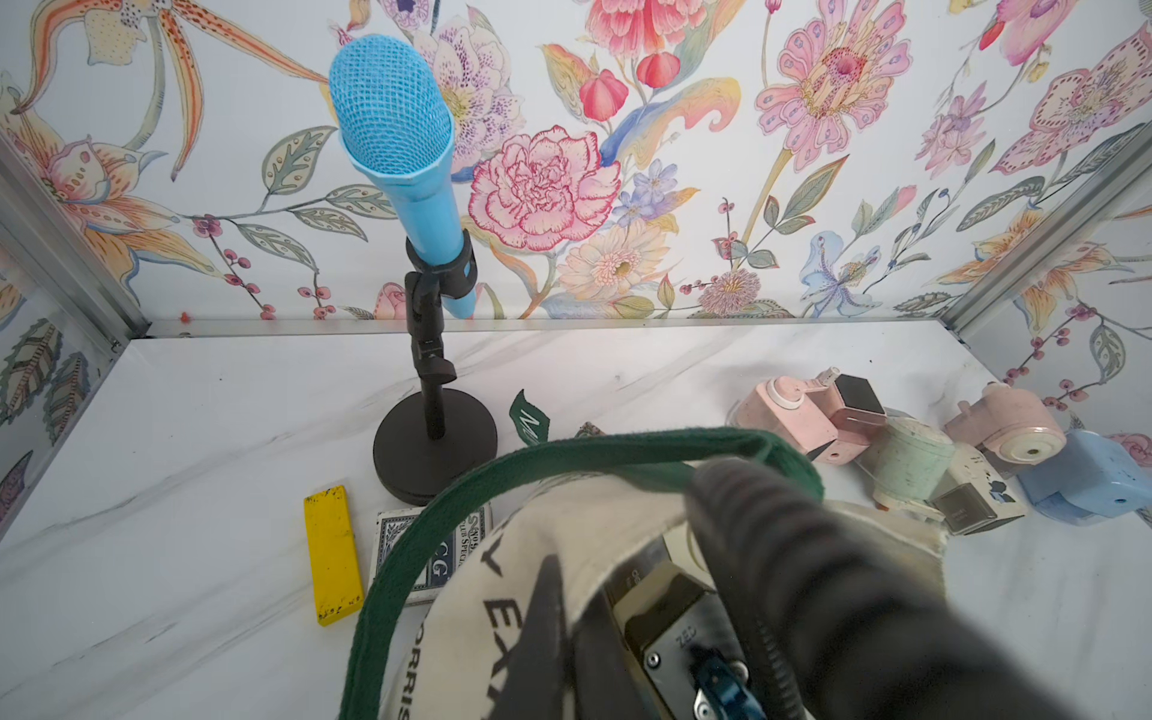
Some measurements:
Query: Measure the yellow bar for me, longest side. Reply in plain English.
Result: I'd guess 0.092 m.
Query: Compute the depth of the yellow bar in camera coordinates. Reply in plain English.
Result: Approximately 0.307 m.
